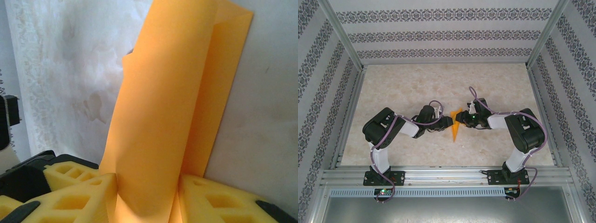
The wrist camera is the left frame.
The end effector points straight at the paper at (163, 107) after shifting 0.5cm to the right and 4.1cm up.
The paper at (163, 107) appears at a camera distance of 7.7cm.
